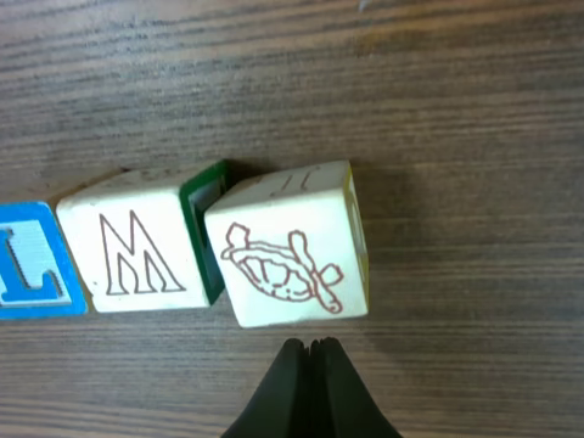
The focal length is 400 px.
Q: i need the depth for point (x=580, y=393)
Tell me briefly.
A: Point (x=580, y=393) appears at a camera distance of 11.5 centimeters.
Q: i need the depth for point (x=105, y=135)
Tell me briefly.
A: Point (x=105, y=135) appears at a camera distance of 11.4 centimeters.
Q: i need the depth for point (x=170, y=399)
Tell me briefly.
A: Point (x=170, y=399) appears at a camera distance of 14.9 centimeters.
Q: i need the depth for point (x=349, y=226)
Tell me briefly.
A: Point (x=349, y=226) appears at a camera distance of 7.8 centimeters.
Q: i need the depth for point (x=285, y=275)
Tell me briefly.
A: Point (x=285, y=275) appears at a camera distance of 8.4 centimeters.
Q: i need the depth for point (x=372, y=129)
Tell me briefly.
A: Point (x=372, y=129) appears at a camera distance of 9.9 centimeters.
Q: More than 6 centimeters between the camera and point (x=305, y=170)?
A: yes
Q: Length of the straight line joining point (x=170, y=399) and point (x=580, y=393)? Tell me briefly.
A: The distance of point (x=170, y=399) from point (x=580, y=393) is about 13.9 centimeters.
